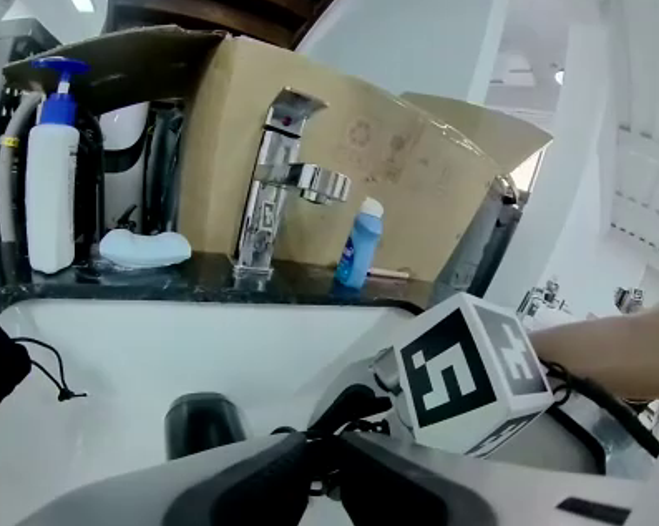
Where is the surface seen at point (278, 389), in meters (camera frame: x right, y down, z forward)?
(-0.063, 0.152, 0.275)

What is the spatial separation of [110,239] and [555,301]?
1646 mm

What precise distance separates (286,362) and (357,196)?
0.25m

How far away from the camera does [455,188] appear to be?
444 millimetres

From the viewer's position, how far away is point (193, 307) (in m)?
0.20

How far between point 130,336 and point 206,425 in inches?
4.05

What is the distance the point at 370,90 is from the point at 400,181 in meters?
0.14

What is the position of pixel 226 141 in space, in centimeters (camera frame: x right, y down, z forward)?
(-11.2, -13.8, 26.4)

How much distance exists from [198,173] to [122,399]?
26.9cm

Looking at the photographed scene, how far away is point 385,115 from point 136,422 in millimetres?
458

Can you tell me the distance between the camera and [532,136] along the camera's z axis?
529 mm

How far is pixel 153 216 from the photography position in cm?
129.0

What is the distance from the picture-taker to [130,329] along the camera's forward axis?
176 millimetres

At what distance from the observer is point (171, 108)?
61.30 inches

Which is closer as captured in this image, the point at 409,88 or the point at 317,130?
the point at 317,130

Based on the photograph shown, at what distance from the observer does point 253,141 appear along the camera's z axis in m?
0.28

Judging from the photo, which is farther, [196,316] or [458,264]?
[458,264]

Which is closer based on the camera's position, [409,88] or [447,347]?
[447,347]

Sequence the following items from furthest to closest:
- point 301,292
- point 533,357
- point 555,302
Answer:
point 555,302 > point 301,292 > point 533,357

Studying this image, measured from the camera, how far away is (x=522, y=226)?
1.26 m

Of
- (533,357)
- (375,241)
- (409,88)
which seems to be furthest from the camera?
(409,88)

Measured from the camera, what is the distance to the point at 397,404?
0.526ft

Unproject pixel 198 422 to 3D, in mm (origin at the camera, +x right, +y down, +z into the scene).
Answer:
(-106, 123, 158)
